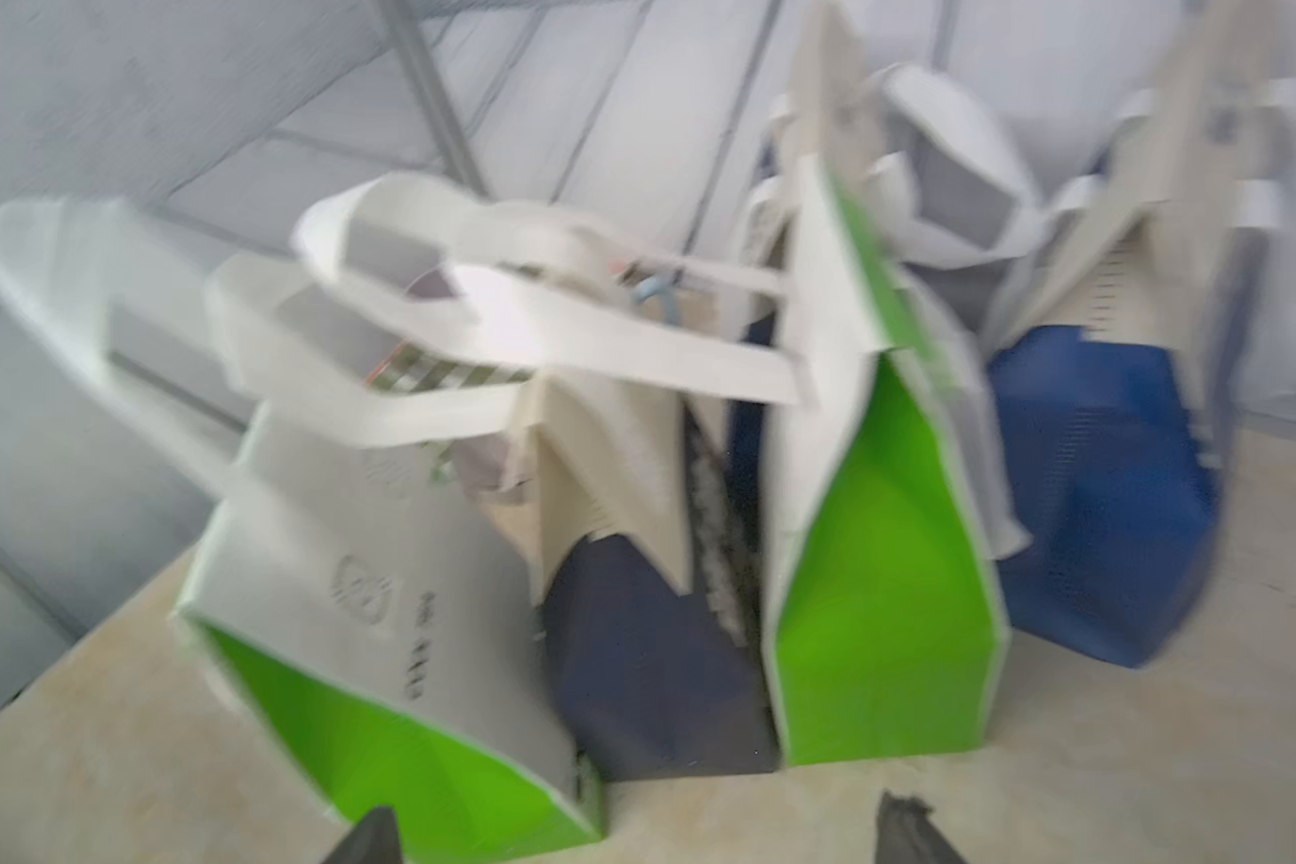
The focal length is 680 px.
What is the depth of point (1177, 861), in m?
0.307
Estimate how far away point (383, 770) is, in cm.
30.4
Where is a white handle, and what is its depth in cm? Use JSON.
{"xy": [518, 323], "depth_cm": 20.5}
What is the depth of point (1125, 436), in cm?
27.6
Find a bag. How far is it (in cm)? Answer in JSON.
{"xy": [659, 616], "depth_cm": 28.1}
